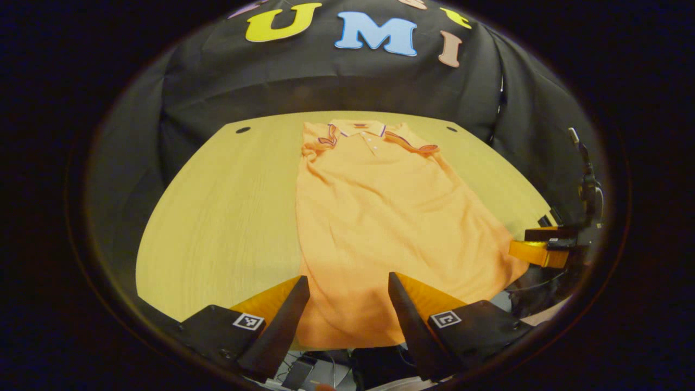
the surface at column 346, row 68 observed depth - 54.3 centimeters
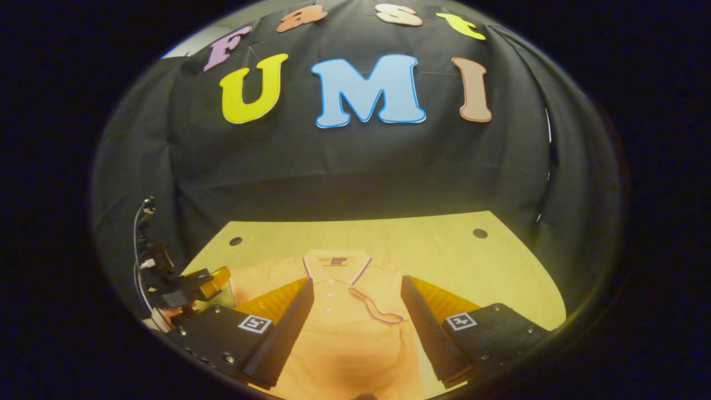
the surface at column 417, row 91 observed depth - 42.9 centimeters
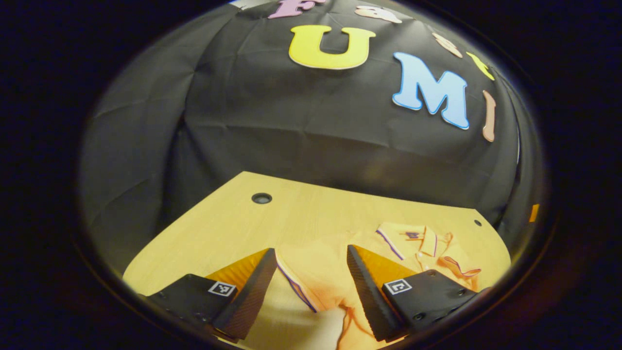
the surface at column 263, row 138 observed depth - 55.7 centimeters
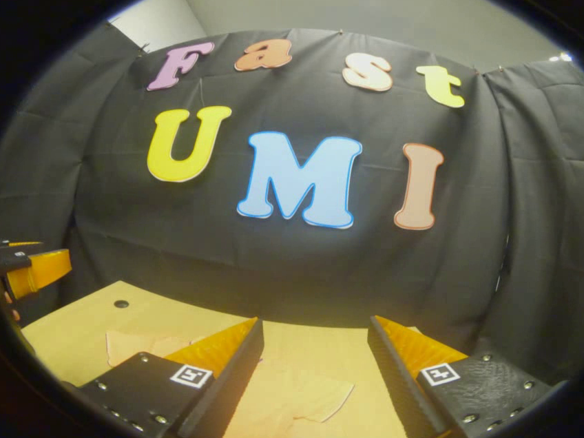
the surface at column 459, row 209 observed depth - 57.5 centimeters
